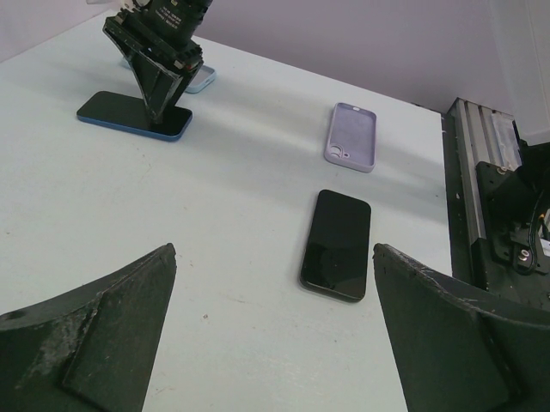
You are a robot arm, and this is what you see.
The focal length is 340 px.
Query: I'd like to know which is nearer the camera: the spot at pixel (3, 99) or the spot at pixel (45, 253). Tell me briefly.
Result: The spot at pixel (45, 253) is in front.
Query: At what distance from the camera does the spot at pixel (431, 25) appear? I need it in centimeters. Tell me briefly.
Result: Looks like 61.4 centimeters.
Query: Estimate, in the real 3D scene, the distance from the spot at pixel (3, 99) to the spot at pixel (166, 279). I need it in centimeters. Tell me briefly.
Result: Straight line: 49.8 centimeters.
Query: Tell me which of the spot at pixel (194, 63) and the spot at pixel (494, 336) sits nearer to the lens. Tell me briefly.
Result: The spot at pixel (494, 336) is closer to the camera.
Query: Tell me the distance from the viewpoint to the spot at pixel (84, 97). I need it in centimeters. Tell me briefly.
Result: I'd say 49.1 centimeters.
Query: how far the spot at pixel (84, 97) from the spot at pixel (494, 336)
I need it in centimeters. Tell me briefly.
Result: About 57.0 centimeters, straight-line.
Query: How distant is the spot at pixel (45, 253) from the spot at pixel (194, 63)? I need it in centimeters. Tell me briefly.
Result: Approximately 28.6 centimeters.
